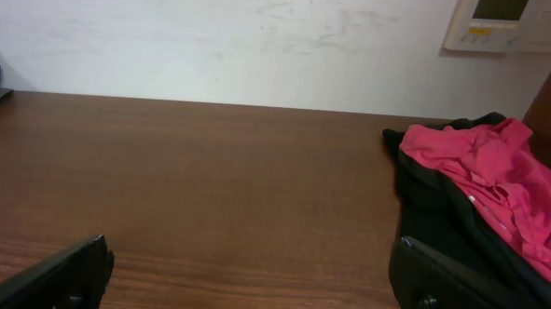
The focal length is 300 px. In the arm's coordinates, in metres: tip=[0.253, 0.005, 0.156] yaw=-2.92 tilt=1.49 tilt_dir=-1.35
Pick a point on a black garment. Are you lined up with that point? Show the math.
Black garment: at (442, 221)
Where the gripper would land if it went straight down: below the picture
Gap right in the picture: about 0.229 m
Gap up in the picture: about 0.193 m
Picture right, in the arm's axes = (cos(yaw), sin(yaw)) = (cos(-2.92), sin(-2.92)) = (-0.976, -0.220)
Picture up, in the arm's axes = (-sin(yaw), cos(yaw)) = (0.220, -0.976)
Move = gap right * picture right + gap up * picture up = 0.229 * (-0.976, -0.220) + 0.193 * (0.220, -0.976) = (-0.181, -0.239) m
Goal = tip + move = (0.253, 0.005) + (-0.181, -0.239) = (0.072, -0.234) m
Length of the move = sqrt((-0.181)^2 + (-0.239)^2) = 0.300 m
Lined up (within 0.02 m)? 0.300 >= 0.02, so no
